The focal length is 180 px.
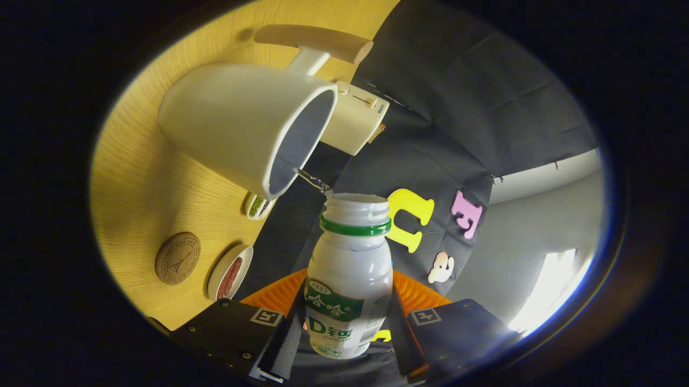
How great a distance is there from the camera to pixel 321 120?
111mm

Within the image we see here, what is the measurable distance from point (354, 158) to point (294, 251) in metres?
0.545

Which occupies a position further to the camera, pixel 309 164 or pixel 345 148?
pixel 309 164

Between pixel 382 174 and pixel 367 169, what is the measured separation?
7.8cm

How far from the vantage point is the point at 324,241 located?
93 mm

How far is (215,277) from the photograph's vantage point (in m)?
0.214

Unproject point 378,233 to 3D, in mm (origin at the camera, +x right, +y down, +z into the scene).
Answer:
(16, 19, 88)

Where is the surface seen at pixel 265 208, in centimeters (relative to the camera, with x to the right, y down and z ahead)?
(-19.0, 2.2, 37.6)

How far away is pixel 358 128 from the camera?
404 millimetres

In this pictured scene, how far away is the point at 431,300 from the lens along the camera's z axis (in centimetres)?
8.2

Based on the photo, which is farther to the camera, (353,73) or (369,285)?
(353,73)

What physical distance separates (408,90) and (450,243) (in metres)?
1.068

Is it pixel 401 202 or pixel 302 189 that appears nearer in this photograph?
pixel 302 189

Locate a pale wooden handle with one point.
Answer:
[315,42]

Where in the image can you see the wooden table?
(140, 177)

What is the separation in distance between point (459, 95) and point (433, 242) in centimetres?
96.2

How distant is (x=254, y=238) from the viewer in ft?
1.500

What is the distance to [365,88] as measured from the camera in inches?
32.82

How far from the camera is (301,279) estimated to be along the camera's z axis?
11.6 centimetres
